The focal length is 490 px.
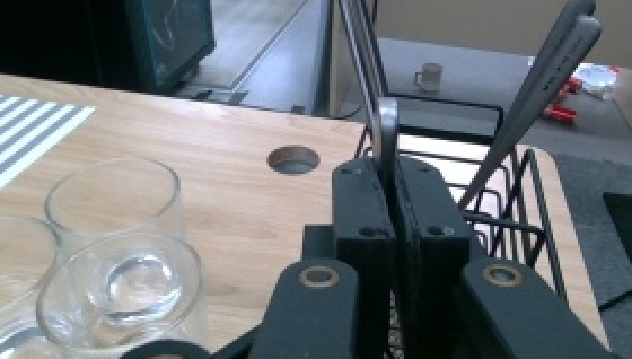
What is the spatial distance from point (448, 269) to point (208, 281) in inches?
11.56

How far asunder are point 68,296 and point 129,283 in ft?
0.136

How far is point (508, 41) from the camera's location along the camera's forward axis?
60.12 inches

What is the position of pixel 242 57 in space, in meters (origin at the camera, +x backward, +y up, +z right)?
(-2.263, 0.561, -0.334)

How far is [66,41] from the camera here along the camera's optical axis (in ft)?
4.745

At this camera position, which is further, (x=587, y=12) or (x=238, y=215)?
(x=238, y=215)

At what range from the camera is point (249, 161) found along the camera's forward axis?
466 mm

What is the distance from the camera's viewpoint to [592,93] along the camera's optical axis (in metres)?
2.072

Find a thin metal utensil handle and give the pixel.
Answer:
[380, 132]

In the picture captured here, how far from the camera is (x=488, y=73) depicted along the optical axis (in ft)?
7.187

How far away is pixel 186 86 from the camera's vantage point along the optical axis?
6.585 feet

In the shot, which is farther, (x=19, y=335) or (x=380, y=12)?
(x=380, y=12)

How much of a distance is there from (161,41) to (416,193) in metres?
1.845

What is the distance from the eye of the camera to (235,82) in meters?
2.063

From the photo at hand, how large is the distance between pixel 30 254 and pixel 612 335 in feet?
3.925

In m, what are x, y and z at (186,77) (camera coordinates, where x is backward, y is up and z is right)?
(-2.078, 0.427, -0.541)

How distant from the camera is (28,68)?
152.7cm
